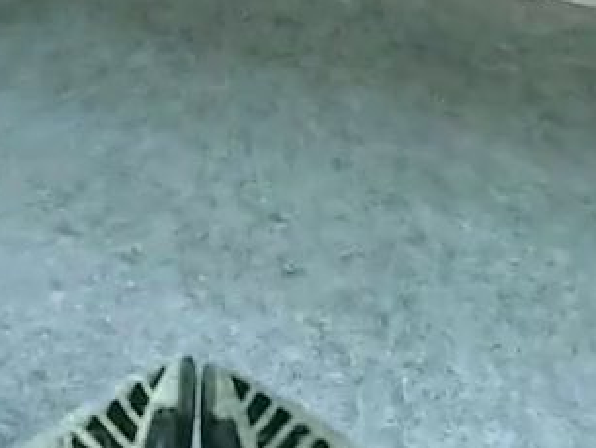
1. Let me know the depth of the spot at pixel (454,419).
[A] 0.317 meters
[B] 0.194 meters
[A]
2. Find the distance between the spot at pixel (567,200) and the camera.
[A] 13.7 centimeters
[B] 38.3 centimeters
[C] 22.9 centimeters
[B]
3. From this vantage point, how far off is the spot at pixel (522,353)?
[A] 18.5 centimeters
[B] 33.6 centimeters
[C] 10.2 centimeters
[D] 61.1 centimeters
[B]
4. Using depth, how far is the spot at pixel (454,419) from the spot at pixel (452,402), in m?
0.007 meters
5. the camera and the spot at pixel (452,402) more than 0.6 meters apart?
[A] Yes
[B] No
[B]
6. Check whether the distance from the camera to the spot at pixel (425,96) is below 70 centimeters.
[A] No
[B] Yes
[B]
